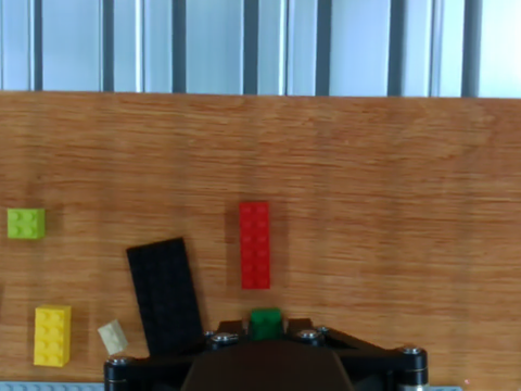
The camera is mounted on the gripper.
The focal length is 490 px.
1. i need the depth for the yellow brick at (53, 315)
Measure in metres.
around 0.268 metres
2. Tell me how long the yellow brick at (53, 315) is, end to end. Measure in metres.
around 0.033 metres
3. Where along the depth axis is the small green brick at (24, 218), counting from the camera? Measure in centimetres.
around 26.5 centimetres
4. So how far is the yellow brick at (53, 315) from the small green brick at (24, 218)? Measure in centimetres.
around 5.5 centimetres
